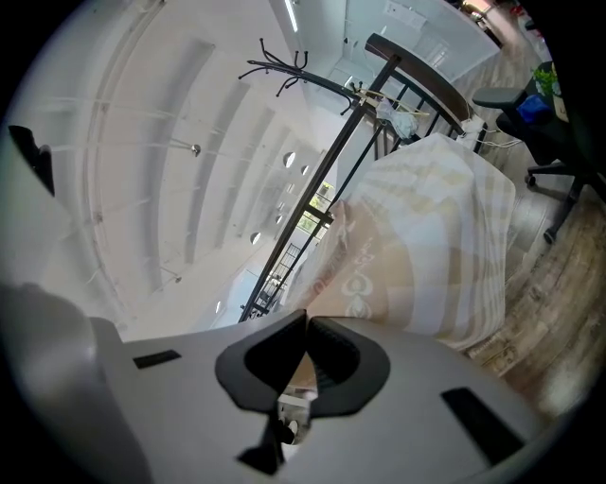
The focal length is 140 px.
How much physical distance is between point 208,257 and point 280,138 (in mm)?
4805

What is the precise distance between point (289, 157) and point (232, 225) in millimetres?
3128

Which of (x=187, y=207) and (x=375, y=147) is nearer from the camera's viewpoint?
(x=375, y=147)

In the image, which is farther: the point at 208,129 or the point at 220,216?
the point at 220,216

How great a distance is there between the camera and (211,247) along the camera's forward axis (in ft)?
14.569

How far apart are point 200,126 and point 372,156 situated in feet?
10.866

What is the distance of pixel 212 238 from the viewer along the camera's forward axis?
4.298m

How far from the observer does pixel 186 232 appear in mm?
3177

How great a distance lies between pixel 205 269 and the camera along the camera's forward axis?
409.4 centimetres

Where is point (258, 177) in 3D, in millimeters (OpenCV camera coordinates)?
(-1720, -2284, 4770)

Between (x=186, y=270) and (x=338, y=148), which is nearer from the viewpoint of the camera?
(x=338, y=148)

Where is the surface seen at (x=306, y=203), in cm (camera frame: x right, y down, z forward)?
(0.4, -28.1, 107.2)

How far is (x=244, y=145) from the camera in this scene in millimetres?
3439

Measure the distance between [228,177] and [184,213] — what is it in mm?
1601

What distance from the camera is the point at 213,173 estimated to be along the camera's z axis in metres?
3.107

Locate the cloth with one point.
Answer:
[426, 247]

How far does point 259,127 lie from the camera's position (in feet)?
11.289

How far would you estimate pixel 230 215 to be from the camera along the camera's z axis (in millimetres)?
4604
